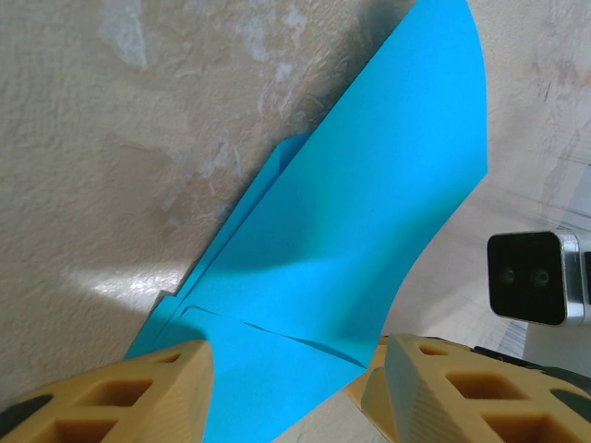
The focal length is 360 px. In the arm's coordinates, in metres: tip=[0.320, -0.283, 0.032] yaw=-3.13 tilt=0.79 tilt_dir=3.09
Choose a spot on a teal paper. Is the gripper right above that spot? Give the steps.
Teal paper: pixel (368, 231)
Where the gripper would land: (261, 323)
Offset right in the picture ≈ 0.044 m
Offset up in the picture ≈ 0.013 m
Picture right, in the arm's axes = (cos(yaw), sin(yaw)) = (cos(-3.13), sin(-3.13)) = (-1.000, -0.012)
Picture up, in the arm's axes = (-sin(yaw), cos(yaw)) = (0.012, -1.000)
Move = offset right * picture right + offset up * picture up = 0.044 * (-1.000, -0.012) + 0.013 * (0.012, -1.000) = (-0.044, -0.014) m
New position = tip + move = (0.320, -0.283) + (-0.044, -0.014) = (0.276, -0.297) m
Length of the move = sqrt((-0.044)^2 + (-0.014)^2) = 0.046 m
Lined up (within 0.02 m)? 0.046 >= 0.02, so no
